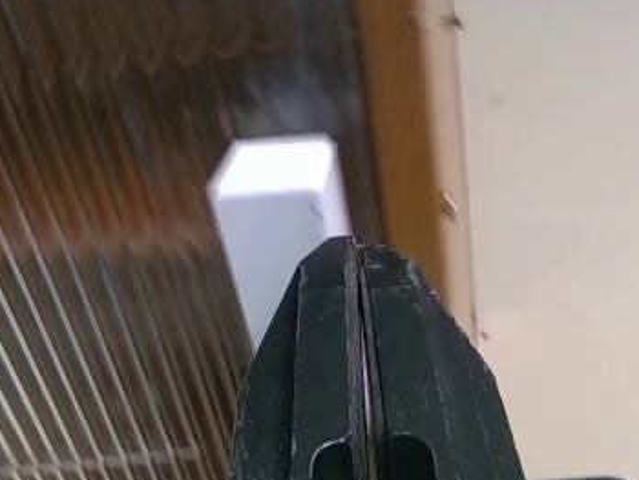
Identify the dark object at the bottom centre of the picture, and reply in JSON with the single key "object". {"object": "gripper"}
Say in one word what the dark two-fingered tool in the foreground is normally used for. Grasping
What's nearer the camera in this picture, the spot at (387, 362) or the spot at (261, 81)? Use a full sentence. The nearer to the camera, of the spot at (387, 362) and the spot at (261, 81), is the spot at (387, 362).
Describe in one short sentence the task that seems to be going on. A gripper seems to be reaching towards a white, box-shaped object.
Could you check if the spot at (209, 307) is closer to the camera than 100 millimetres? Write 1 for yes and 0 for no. 0
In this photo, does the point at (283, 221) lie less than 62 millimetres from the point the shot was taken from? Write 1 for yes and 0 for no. 0
